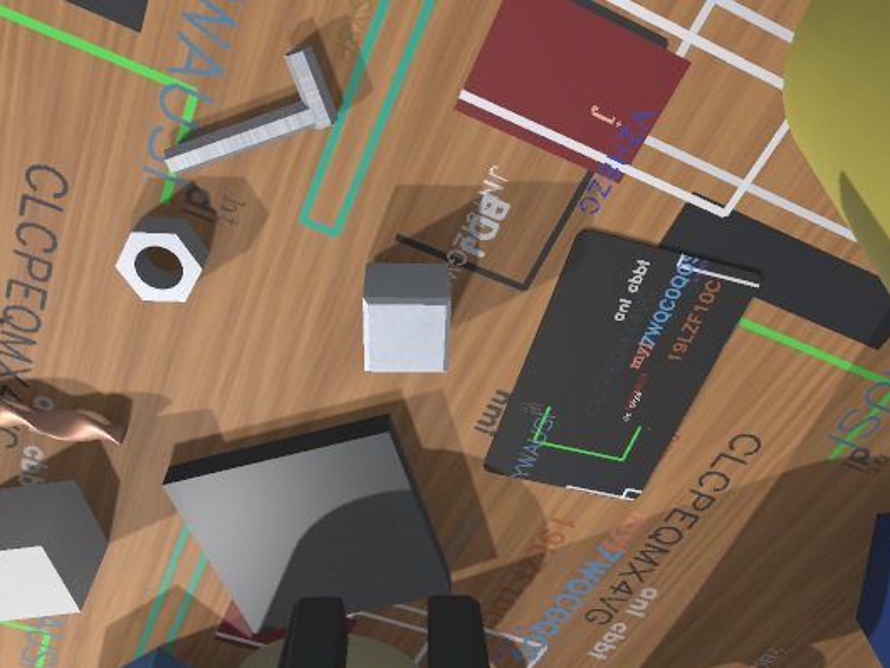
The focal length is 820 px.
### How far forward of the tool tip is the tile seen at (313, 522), along the tool axis? Tell me briefly.
About 9.1 centimeters along the axis.

### Give the along-axis distance from the fingertip plane to the hex key seen at (266, 125). Tell me briefly.
Around 9.6 centimeters to go.

### What distance is the nut seen at (153, 276) from the robot's fingertips? Tell me briefly.
11.8 centimeters from the fingertips.

### What side-to-side motion aligns the claw with the hex key seen at (266, 125)? Tell me briefly.
Around 3.1 centimeters left.

